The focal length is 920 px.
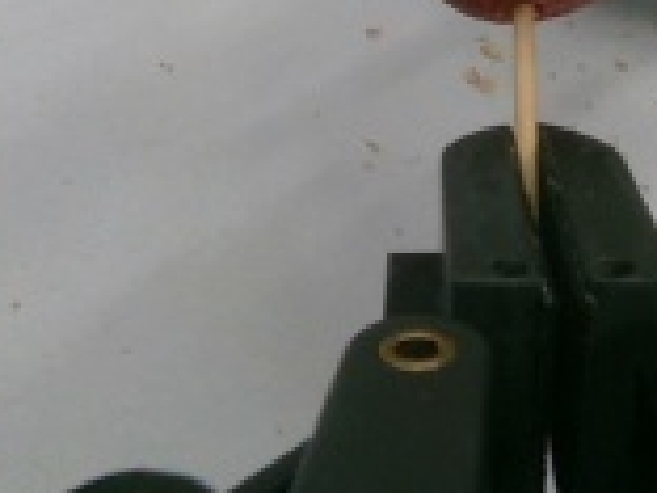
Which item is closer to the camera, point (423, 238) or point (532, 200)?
point (532, 200)

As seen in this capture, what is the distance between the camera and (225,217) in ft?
0.488

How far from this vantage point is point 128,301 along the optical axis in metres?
0.141

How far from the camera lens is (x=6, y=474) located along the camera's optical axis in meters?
0.129

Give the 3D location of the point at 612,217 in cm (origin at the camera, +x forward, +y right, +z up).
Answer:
(8.1, 2.6, 0.3)

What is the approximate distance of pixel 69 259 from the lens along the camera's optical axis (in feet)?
0.475

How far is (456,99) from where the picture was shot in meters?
0.162

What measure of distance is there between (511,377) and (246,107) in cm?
9.4

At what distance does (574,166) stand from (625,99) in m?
0.082

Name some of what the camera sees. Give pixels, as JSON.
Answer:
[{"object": "thin wooden skewer", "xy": [528, 77]}]

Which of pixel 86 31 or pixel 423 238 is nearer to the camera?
pixel 423 238

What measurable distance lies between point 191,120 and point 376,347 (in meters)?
0.094

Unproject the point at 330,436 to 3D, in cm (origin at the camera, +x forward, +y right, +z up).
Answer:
(6.4, 0.0, -1.3)

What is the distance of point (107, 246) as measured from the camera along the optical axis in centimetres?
14.6

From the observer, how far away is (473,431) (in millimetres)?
62

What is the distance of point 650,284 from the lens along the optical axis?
7.2 centimetres

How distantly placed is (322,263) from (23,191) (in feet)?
0.161

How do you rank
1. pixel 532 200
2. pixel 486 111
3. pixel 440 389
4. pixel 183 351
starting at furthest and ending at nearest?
pixel 486 111 → pixel 183 351 → pixel 532 200 → pixel 440 389
